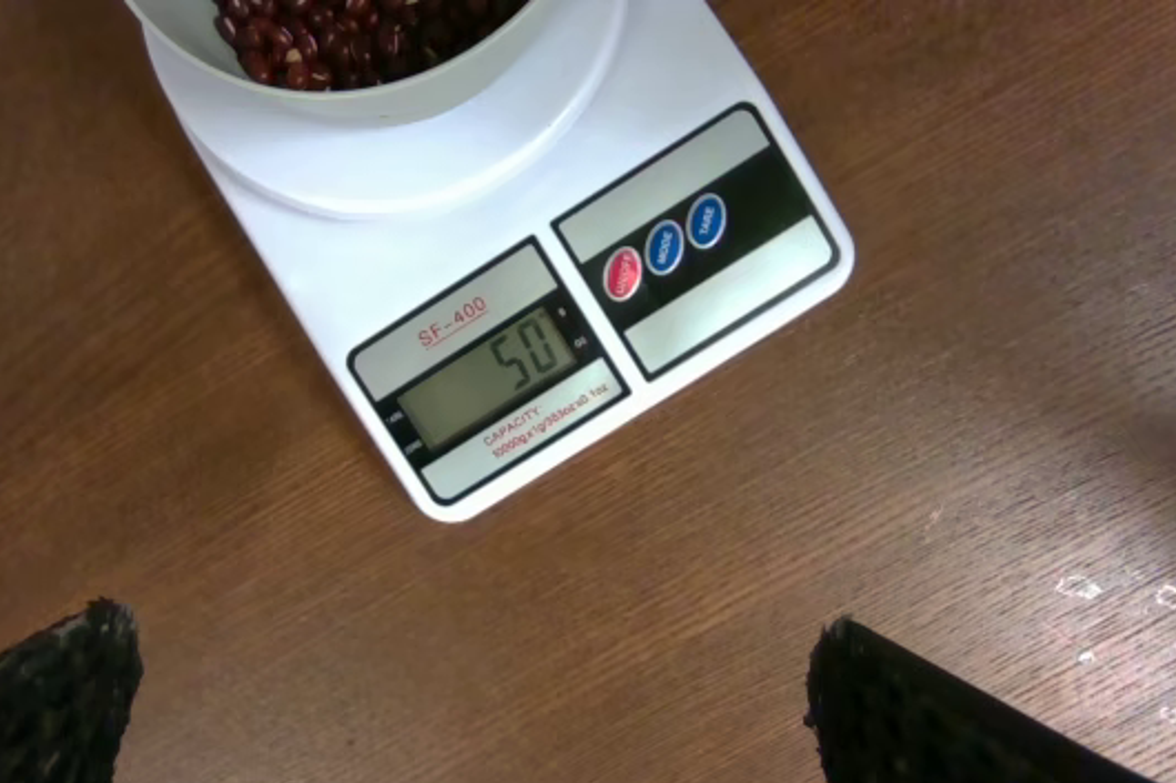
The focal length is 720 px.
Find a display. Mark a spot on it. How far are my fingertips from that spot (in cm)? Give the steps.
Where the fingertips would meet: pixel (481, 656), depth ≈ 9.5 cm
Display: pixel (522, 356), depth ≈ 21.5 cm
Ahead = object depth - fingertip depth = 21.5 - 9.5 = 12.0 cm
Right of the fingertips ≈ 1.1 cm
Down from the fingertips ≈ -4.7 cm
Distance = √(ahead² + right² + down²) = √(12.0² + 1.1² + (-4.7)²) = 12.9 cm
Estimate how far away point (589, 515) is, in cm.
23.0
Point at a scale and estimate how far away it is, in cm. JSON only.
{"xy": [533, 251], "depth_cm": 21.2}
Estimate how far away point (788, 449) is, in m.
0.225
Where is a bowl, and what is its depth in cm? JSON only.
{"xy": [393, 103], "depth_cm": 17.1}
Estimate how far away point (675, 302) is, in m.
0.212
